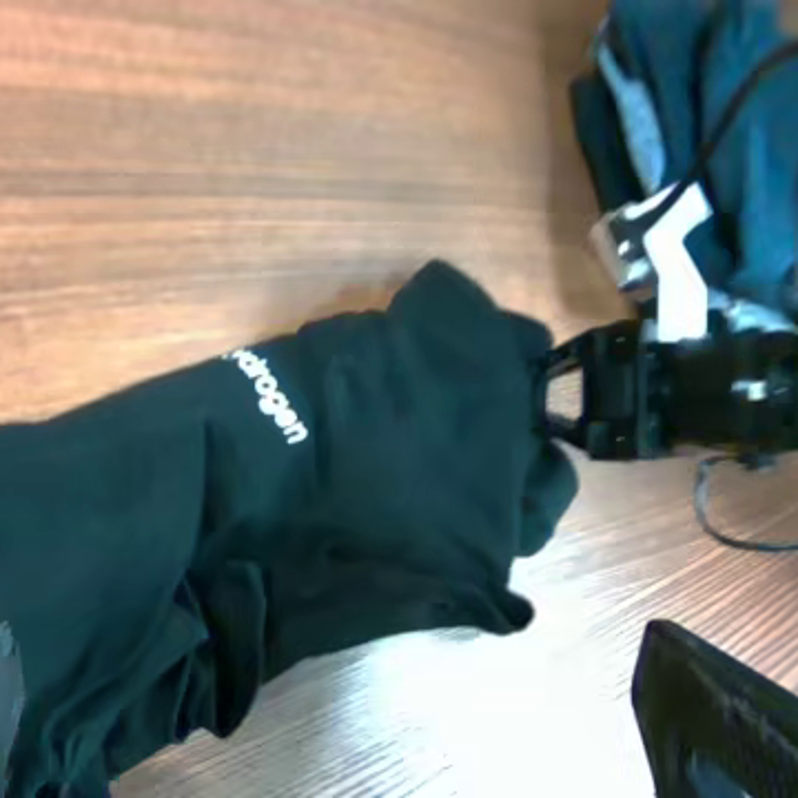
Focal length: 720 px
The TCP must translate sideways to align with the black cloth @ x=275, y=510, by 2.4 cm to the left.
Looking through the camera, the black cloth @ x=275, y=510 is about 30.8 cm away.
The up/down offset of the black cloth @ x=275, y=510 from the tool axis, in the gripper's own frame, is 10.6 cm down.
